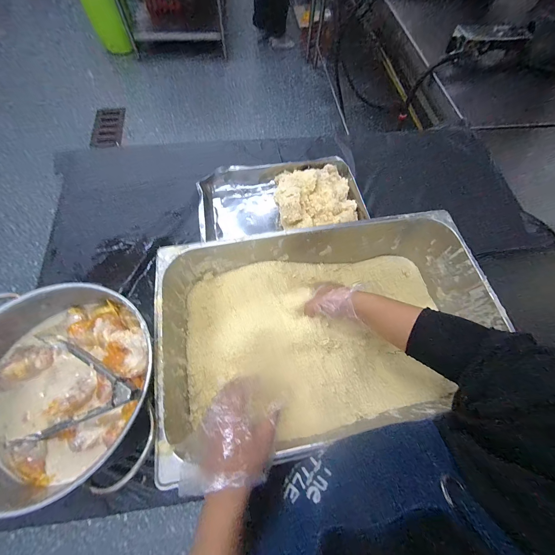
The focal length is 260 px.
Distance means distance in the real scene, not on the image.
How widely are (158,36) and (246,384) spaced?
276.9 centimetres

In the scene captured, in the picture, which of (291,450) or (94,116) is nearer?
(291,450)

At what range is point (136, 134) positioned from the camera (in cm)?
169.3

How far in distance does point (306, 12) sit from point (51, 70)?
194.1cm

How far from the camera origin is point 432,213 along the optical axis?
1.542 feet

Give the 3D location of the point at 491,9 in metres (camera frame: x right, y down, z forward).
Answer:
(0.874, -1.094, 1.057)

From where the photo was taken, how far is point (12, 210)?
4.809 ft

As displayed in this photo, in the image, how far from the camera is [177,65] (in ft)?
6.729

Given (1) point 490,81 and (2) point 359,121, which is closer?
(1) point 490,81

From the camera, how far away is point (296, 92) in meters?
1.981

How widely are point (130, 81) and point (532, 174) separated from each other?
255.1cm

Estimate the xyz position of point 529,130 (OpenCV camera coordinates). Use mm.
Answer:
(931, -542, 955)

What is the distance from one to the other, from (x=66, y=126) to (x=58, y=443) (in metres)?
2.183

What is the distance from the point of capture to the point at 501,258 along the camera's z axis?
68.4 centimetres

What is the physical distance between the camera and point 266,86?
2.020m

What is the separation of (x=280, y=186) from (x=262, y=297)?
302 millimetres

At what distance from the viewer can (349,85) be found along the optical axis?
1778mm

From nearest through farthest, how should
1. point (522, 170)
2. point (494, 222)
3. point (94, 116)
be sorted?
point (494, 222), point (522, 170), point (94, 116)

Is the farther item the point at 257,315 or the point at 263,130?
the point at 263,130

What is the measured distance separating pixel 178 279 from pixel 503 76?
1308 millimetres

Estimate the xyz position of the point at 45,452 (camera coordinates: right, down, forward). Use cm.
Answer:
(-30.7, 23.2, 34.3)

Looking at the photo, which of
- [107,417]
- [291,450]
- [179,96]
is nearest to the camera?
[291,450]

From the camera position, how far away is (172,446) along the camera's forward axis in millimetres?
317
